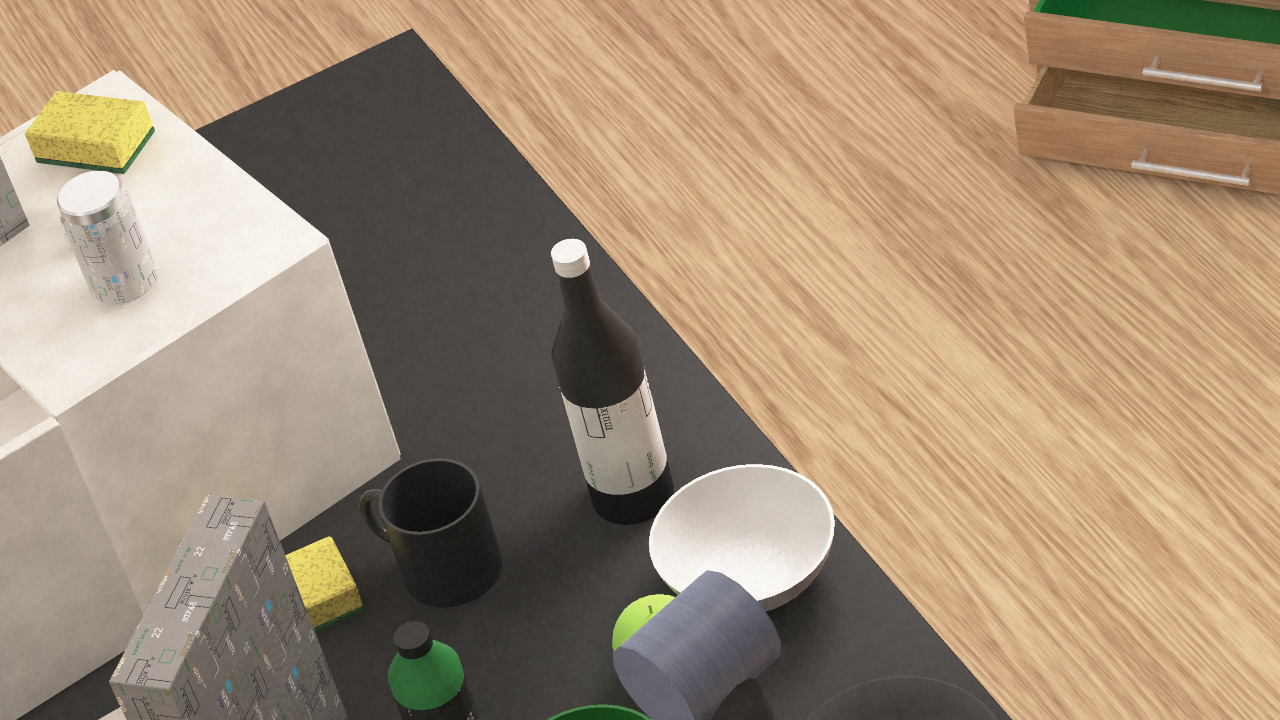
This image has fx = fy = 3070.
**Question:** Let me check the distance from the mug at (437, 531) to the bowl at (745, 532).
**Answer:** ~0.28 metres

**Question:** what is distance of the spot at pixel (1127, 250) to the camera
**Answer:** Somewhere near 4.11 metres.

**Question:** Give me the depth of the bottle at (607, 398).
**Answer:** 2.66 metres from the camera.

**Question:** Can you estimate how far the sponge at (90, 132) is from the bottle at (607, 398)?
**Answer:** That's roughly 0.55 metres.

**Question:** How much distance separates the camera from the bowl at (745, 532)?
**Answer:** About 2.72 metres from the camera.

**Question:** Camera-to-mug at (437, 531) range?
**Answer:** Roughly 2.67 metres from the viewpoint.

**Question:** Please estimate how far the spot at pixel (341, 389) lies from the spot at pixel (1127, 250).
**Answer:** That's roughly 1.62 metres.

